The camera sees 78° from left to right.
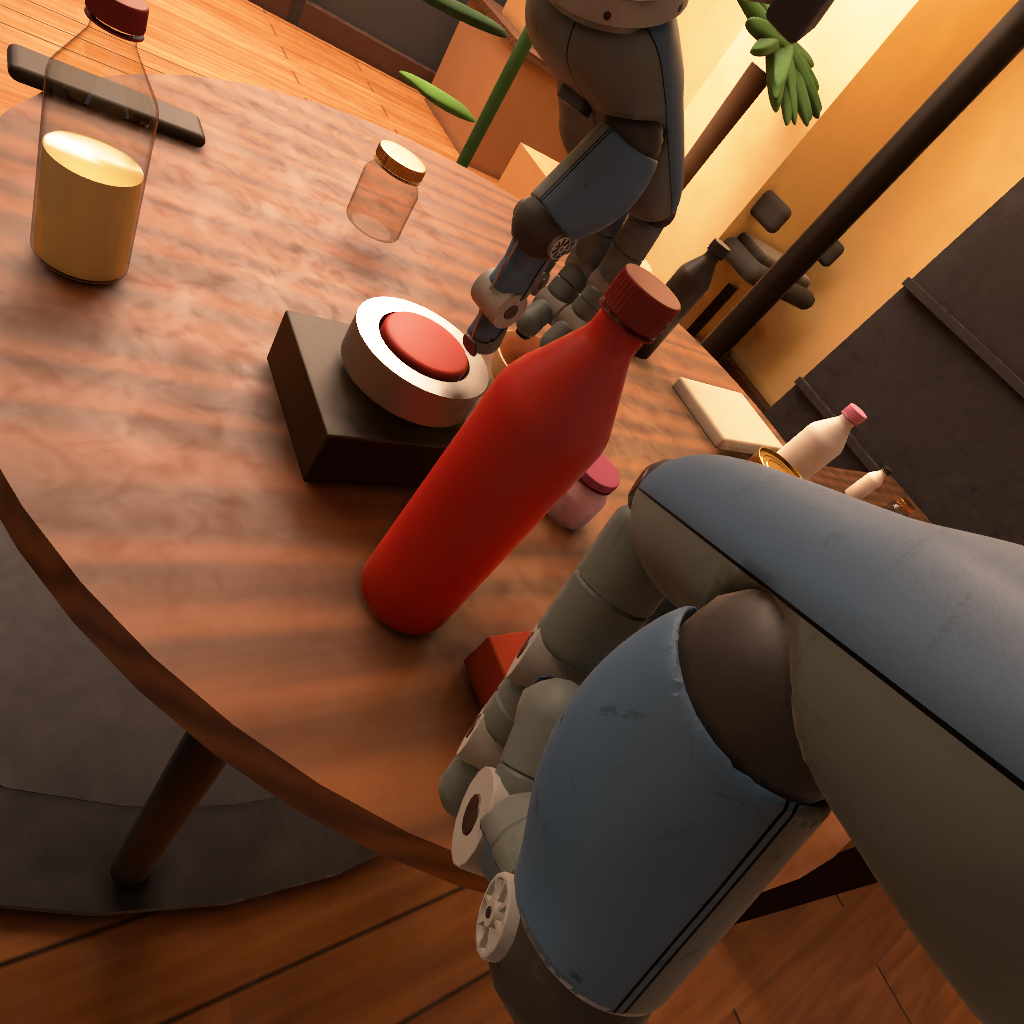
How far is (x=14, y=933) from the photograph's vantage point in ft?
2.568

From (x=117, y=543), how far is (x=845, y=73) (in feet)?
10.234

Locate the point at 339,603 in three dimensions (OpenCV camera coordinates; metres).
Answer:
(-0.110, 0.058, 0.405)

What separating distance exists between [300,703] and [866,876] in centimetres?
119.1

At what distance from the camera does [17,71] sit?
54.9 cm

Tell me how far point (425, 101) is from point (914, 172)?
109.84 inches

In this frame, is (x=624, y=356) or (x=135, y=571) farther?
(x=135, y=571)

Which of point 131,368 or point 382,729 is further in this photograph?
point 131,368

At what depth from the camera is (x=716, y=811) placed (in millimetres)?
106

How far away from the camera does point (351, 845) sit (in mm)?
1033

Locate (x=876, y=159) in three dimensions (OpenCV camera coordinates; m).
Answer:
(1.110, -1.073, 1.934)

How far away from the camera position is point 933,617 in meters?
0.084

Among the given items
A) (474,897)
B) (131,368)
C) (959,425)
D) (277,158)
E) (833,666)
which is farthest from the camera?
(959,425)

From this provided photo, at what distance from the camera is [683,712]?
0.109 m

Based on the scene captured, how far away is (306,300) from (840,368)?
93.32 inches

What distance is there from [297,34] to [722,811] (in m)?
4.417

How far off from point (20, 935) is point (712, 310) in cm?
334.1

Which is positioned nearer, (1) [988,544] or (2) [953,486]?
(1) [988,544]

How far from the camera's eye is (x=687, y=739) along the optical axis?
0.108 metres

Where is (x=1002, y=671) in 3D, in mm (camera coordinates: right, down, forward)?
(56, 18, 73)

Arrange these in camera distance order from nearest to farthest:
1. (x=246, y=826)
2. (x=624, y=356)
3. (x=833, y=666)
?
(x=833, y=666) < (x=624, y=356) < (x=246, y=826)

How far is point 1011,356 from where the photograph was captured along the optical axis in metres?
2.035

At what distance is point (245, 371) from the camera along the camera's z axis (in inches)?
19.24
